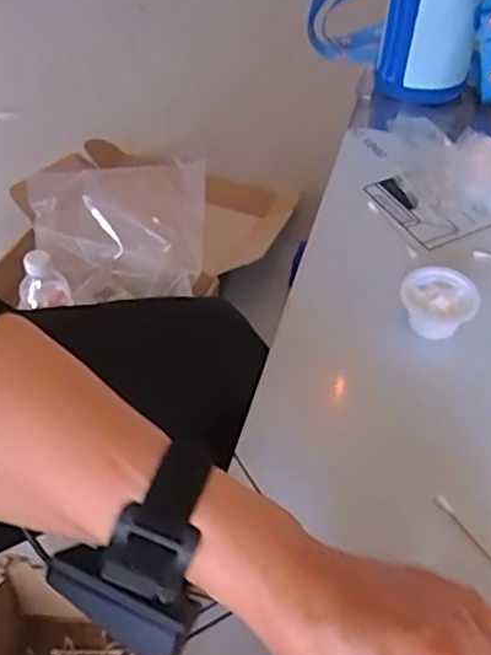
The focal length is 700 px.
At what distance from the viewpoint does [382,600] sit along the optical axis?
0.290 meters

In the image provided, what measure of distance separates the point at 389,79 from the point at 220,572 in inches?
22.17

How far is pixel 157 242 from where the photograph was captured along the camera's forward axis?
1.067 meters

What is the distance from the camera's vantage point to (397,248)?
54.8 centimetres

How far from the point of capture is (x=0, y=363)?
11.52 inches

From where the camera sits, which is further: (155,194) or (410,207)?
(155,194)

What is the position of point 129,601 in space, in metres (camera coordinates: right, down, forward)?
(-0.052, 0.122, 0.316)

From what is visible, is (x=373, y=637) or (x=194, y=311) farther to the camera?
(x=194, y=311)

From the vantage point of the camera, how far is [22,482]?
29.3 cm

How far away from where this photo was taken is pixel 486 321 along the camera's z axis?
1.624 ft

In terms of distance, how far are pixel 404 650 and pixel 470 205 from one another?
0.410 m

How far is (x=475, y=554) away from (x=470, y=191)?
332mm

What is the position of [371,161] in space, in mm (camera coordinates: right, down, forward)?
(116, -153, 633)

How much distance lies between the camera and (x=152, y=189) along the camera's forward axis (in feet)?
3.700

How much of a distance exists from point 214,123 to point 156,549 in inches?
64.70

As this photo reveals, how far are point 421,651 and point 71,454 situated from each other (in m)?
0.163

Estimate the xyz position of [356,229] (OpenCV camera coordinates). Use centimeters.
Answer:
(9.2, -8.2, 57.2)

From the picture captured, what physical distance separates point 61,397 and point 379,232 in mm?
341

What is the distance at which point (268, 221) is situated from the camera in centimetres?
128.9

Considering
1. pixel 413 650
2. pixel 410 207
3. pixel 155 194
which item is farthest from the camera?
pixel 155 194

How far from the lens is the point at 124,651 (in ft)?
2.480

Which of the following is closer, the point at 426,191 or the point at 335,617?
the point at 335,617

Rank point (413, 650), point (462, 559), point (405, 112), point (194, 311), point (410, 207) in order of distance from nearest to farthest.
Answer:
point (413, 650) → point (462, 559) → point (194, 311) → point (410, 207) → point (405, 112)
